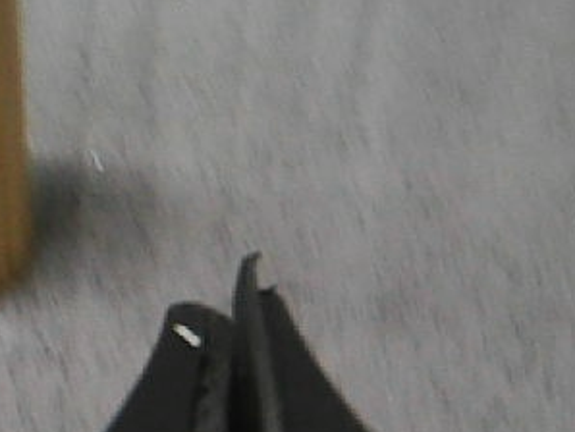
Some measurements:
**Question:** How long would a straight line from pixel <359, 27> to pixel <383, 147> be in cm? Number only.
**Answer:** 13.0

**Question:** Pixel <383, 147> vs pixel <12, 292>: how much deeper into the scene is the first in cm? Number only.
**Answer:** 10.0

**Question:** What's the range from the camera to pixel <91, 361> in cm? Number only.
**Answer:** 29.8

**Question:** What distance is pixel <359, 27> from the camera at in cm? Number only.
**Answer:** 52.7

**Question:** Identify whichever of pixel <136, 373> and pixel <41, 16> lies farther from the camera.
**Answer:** pixel <41, 16>

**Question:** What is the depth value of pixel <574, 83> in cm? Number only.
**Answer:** 48.6

